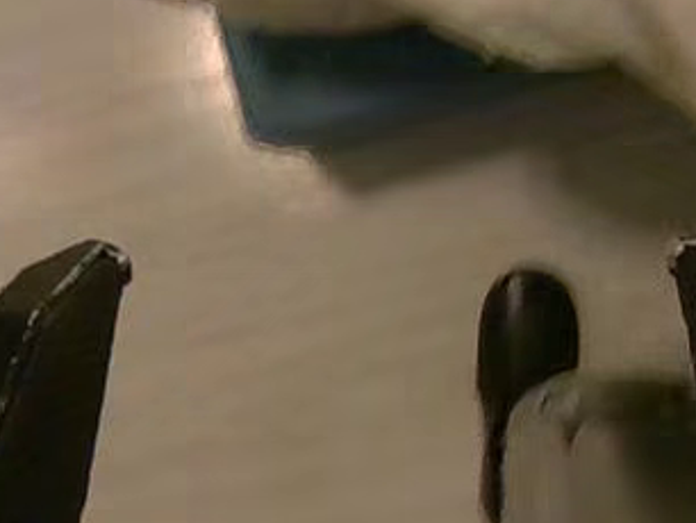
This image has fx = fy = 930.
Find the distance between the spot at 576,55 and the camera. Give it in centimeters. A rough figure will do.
25
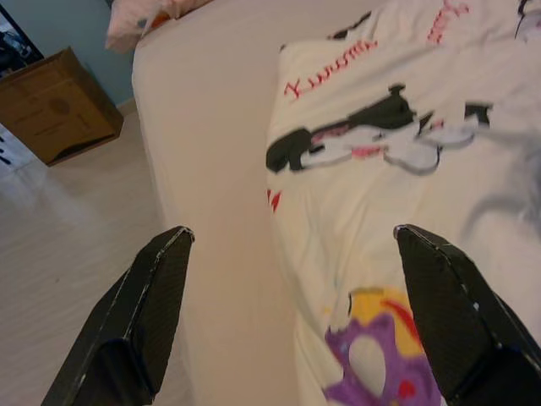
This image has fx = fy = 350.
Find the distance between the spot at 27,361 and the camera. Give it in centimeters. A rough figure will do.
98
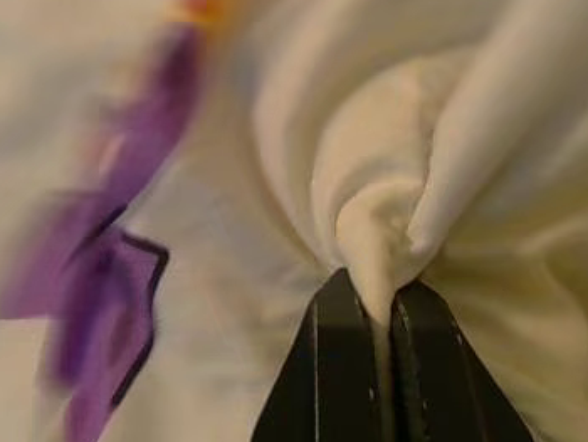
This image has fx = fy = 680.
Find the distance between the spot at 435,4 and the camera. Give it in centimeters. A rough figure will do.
10
